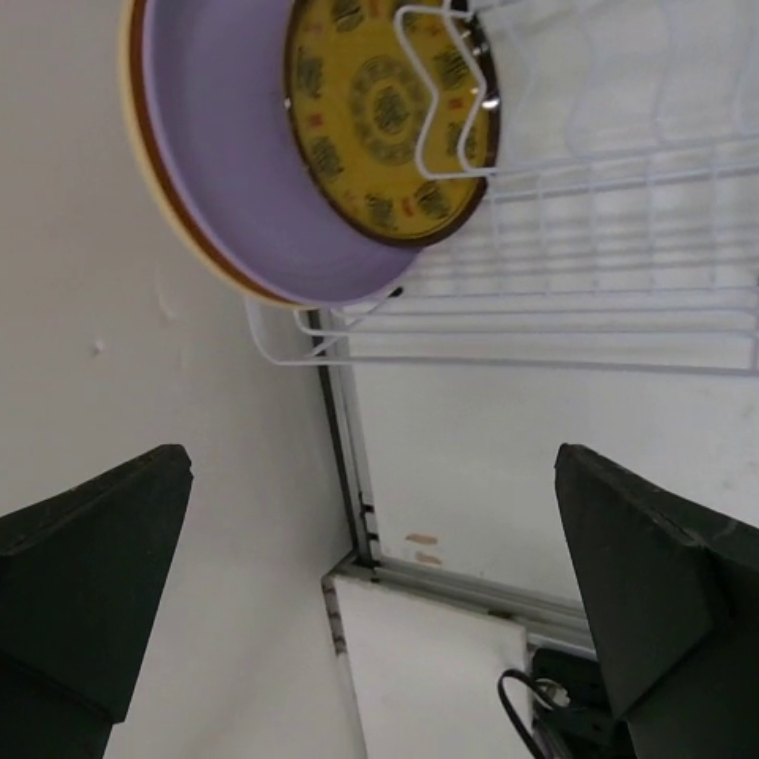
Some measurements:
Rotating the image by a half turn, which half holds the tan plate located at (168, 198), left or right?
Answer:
Right.
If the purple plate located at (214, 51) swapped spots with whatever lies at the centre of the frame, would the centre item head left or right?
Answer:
Left.
